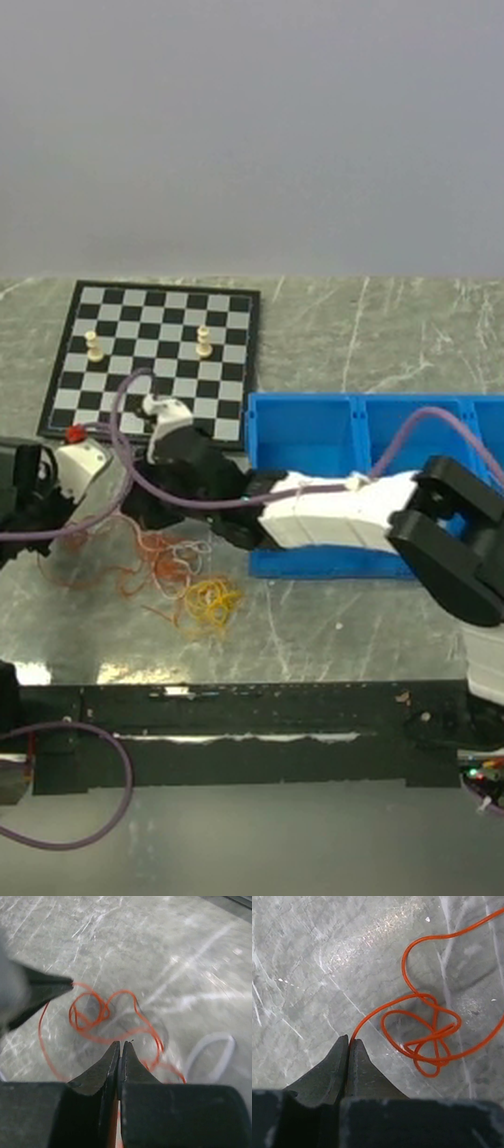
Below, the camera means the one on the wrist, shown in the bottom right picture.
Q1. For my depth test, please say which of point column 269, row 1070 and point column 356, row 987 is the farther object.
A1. point column 269, row 1070

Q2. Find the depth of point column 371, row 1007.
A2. 17.4 cm

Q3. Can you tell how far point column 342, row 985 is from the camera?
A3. 17.4 cm

